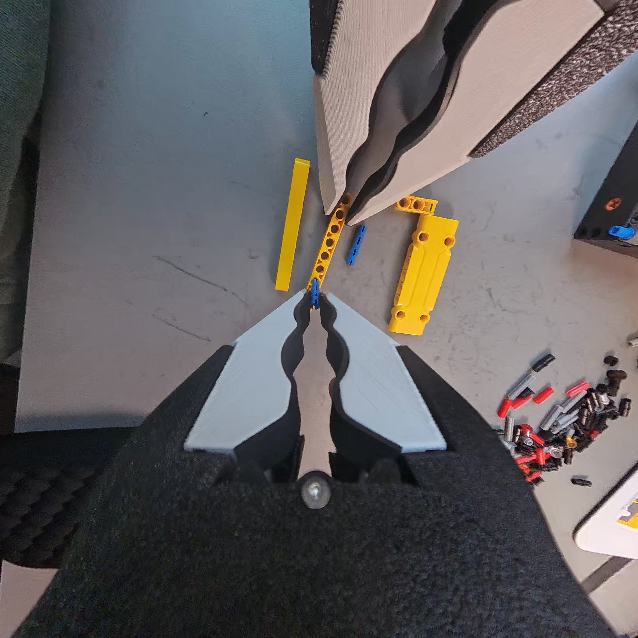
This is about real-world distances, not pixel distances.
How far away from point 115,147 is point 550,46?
0.178 m

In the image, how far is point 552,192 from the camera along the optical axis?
15.7 cm

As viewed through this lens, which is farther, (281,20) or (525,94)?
(281,20)

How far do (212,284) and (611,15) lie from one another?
6.99 inches

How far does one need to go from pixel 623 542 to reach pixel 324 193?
17.94 inches

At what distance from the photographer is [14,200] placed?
0.461 feet

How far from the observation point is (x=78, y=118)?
0.429ft

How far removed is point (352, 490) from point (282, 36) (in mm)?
183

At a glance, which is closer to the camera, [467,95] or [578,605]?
[578,605]

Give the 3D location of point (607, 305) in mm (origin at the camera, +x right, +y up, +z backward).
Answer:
(200, 9, -186)

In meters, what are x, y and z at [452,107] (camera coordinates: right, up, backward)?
(0.044, 0.069, -0.088)

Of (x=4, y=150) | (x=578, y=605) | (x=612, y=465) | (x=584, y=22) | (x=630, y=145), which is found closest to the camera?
(x=578, y=605)

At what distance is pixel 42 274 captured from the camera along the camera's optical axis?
0.155 metres

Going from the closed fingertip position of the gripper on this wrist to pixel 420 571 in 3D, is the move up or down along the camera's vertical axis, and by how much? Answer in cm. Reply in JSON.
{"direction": "down", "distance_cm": 5.4}

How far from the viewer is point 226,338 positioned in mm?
177

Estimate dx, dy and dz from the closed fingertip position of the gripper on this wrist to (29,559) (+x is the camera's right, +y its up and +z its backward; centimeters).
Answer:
(-22.5, -20.1, -5.6)

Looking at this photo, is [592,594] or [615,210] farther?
[592,594]

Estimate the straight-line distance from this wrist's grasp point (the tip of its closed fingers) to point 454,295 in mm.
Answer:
93

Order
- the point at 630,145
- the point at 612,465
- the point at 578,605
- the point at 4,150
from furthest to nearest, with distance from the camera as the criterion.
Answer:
the point at 612,465, the point at 630,145, the point at 4,150, the point at 578,605

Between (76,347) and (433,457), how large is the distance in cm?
21.3

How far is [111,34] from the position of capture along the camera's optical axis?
0.398ft

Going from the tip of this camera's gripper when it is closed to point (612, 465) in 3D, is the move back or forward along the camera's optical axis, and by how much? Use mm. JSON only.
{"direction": "forward", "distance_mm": 90}

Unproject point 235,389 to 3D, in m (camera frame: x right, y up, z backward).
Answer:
(-0.024, -0.021, -0.078)

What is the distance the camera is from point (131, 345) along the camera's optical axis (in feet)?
0.571

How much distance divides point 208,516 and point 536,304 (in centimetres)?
22.0

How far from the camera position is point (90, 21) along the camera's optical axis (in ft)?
0.391

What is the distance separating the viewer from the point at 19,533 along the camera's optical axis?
0.651 feet
